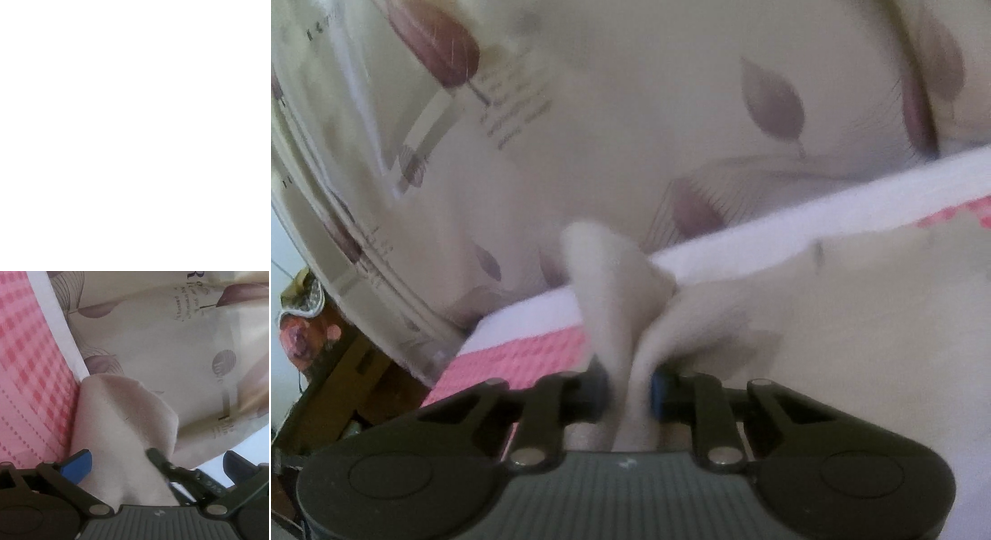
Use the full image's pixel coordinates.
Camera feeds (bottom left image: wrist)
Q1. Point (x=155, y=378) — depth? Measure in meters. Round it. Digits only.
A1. 0.49

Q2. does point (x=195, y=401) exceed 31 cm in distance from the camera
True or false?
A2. True

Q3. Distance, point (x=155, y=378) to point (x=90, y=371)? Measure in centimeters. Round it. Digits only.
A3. 16

